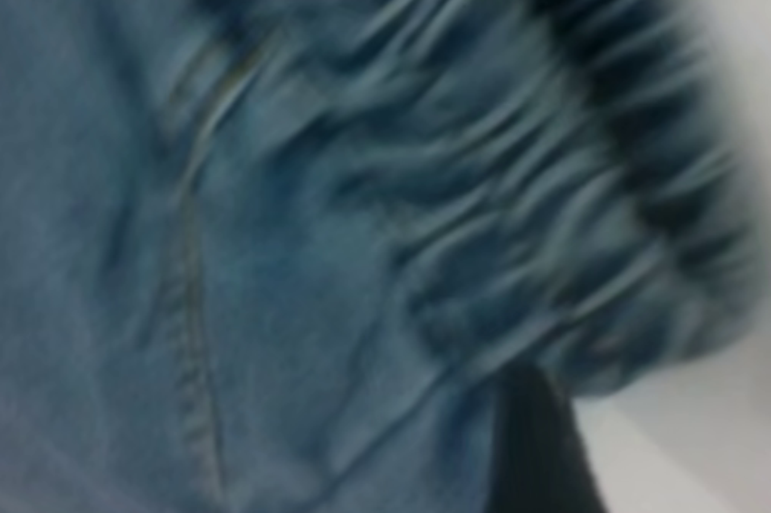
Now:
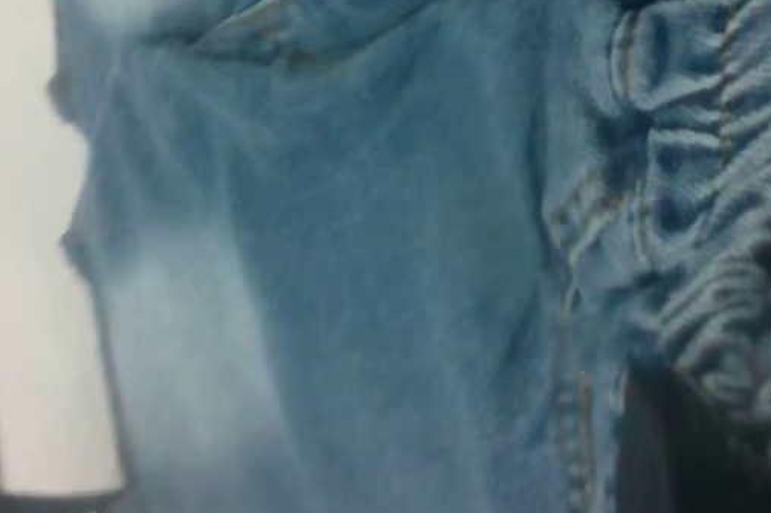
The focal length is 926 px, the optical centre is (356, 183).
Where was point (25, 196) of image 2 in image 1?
out of view
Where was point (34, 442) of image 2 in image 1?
out of view
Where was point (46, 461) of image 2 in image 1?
out of view
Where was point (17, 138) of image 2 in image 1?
out of view
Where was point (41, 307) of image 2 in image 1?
out of view
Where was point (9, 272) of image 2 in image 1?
out of view
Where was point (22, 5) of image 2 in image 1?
out of view
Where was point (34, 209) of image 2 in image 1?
out of view
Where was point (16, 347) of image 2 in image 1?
out of view
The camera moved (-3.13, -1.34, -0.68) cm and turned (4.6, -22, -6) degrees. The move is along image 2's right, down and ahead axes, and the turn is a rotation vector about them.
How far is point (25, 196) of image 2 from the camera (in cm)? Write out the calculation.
In image 1: out of view, so can't triangulate
Depth by eye ~ 68.9 cm
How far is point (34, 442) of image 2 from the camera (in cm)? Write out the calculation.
In image 1: out of view, so can't triangulate
Depth by eye ~ 74.5 cm
